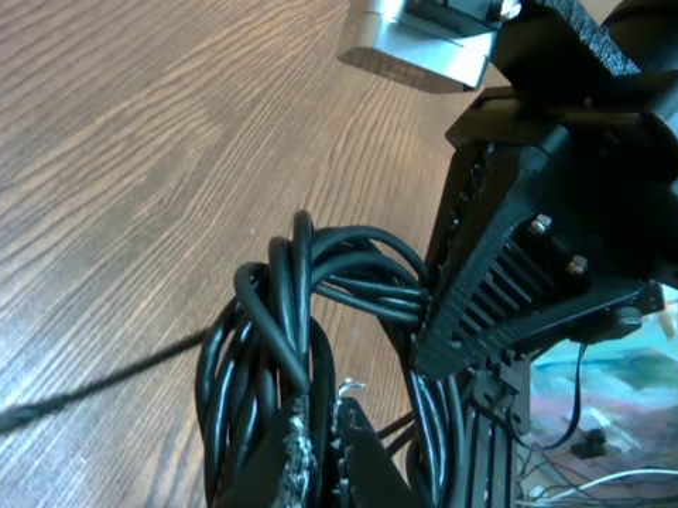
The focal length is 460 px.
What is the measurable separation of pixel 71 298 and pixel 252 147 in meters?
0.208

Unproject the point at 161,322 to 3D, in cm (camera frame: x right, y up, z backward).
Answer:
(-11.3, -4.4, -28.9)

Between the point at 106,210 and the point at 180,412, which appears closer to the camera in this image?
the point at 180,412

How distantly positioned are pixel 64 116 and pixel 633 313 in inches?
16.73

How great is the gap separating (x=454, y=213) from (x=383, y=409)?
0.237 meters

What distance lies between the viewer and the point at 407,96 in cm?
63.8

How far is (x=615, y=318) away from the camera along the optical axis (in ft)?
1.063

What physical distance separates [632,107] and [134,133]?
33.2 cm

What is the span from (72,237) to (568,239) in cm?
27.6

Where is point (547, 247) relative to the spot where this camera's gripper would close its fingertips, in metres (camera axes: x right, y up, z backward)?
(0.068, 0.036, -0.050)

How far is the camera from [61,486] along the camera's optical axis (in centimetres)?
22.0

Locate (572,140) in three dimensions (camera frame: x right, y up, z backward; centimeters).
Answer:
(6.6, 3.2, -13.0)

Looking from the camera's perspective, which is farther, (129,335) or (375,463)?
(129,335)

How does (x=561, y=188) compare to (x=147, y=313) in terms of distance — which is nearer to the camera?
(x=561, y=188)

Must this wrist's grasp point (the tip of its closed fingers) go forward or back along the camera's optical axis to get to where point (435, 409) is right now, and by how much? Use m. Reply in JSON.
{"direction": "forward", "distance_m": 0.062}

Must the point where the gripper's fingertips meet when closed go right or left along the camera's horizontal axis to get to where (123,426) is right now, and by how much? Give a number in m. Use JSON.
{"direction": "left", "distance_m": 0.116}

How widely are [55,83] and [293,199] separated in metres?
0.200

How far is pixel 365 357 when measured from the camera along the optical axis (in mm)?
370

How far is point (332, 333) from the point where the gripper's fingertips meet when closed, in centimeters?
26.9

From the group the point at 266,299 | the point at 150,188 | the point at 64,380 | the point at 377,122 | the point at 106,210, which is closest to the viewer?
the point at 266,299

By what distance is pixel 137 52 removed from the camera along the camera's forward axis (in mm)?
391

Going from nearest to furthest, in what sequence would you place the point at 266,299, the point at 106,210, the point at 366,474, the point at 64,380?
the point at 366,474, the point at 266,299, the point at 64,380, the point at 106,210

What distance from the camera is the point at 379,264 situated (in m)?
0.143

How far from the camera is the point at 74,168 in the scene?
30.6 cm

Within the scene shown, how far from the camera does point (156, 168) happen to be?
1.128ft

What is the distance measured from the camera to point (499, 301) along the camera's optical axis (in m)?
0.156

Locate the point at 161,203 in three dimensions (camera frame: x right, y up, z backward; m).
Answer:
(-0.129, 0.037, -0.332)
